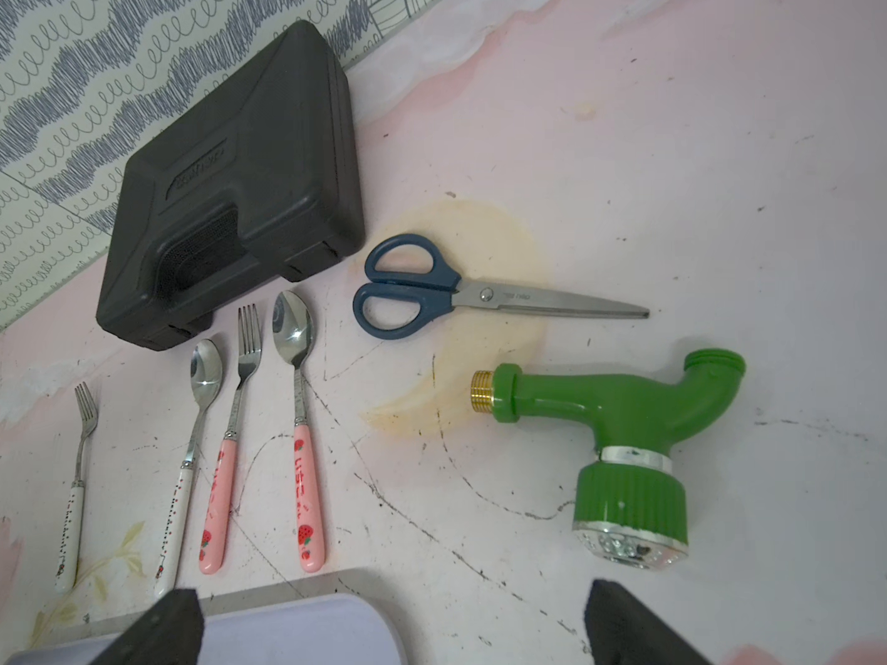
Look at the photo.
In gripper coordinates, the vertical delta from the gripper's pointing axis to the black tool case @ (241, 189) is six centimetres up.
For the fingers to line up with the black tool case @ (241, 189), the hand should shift eleven centimetres to the left.
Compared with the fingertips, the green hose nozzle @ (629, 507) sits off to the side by nine centimetres to the right.
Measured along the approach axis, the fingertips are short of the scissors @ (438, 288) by nineteen centimetres.
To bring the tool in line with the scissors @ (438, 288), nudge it right.
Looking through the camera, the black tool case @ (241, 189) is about twenty-nine centimetres away.
